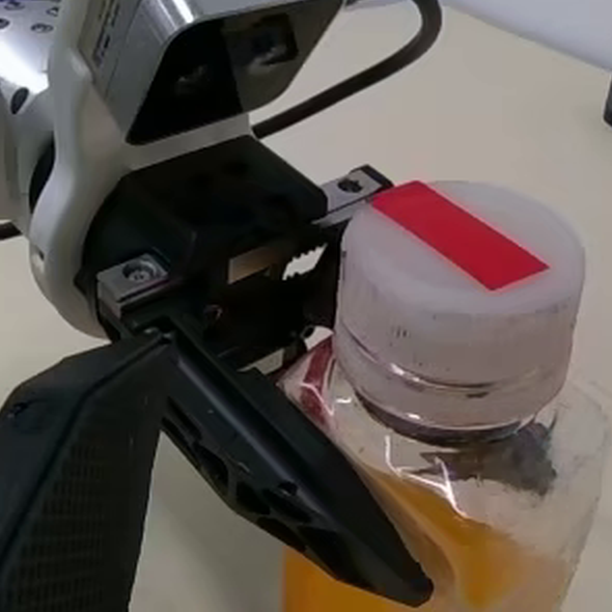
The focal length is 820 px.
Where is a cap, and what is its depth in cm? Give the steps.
Position in the image: (463, 274)
Opposite edges: (338, 293), (575, 316)
Span in the image = √((575 - 338)² + (316 - 293)²) = 238 px
Physical span ≈ 3.8 cm
Distance = focal length · physical span / span in the image = 820 · 3.8 / 238 = 13.1 cm
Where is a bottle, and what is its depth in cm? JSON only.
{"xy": [436, 382], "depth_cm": 12.8}
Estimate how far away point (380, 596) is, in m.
0.14
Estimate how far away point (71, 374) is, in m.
0.08
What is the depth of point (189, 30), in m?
0.14
